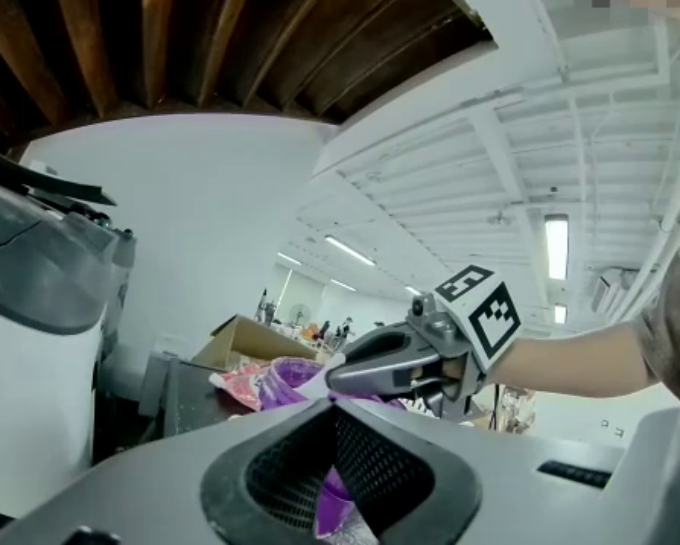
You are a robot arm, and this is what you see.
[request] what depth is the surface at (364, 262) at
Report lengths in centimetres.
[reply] 474.8 cm
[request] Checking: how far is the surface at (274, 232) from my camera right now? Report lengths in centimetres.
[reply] 158.7 cm
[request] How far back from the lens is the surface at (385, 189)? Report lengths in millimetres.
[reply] 2597 mm
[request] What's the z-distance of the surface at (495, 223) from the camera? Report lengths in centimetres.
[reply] 174.6 cm
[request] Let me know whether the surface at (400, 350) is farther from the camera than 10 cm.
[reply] yes
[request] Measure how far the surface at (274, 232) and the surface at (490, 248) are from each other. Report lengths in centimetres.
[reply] 278.4 cm
